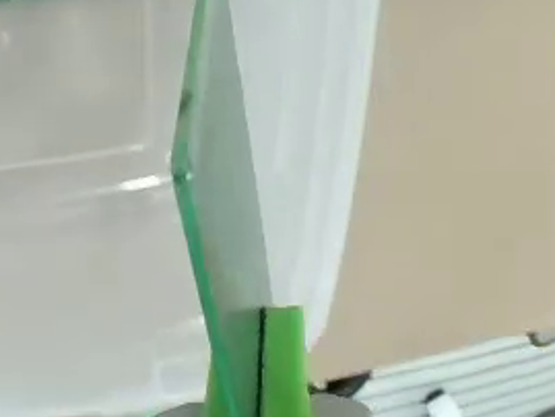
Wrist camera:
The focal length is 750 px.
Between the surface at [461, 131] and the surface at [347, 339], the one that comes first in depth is the surface at [461, 131].
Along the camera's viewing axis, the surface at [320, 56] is 9 inches out.
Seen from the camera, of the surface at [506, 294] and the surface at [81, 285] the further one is the surface at [506, 294].
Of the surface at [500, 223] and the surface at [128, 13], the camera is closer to the surface at [128, 13].
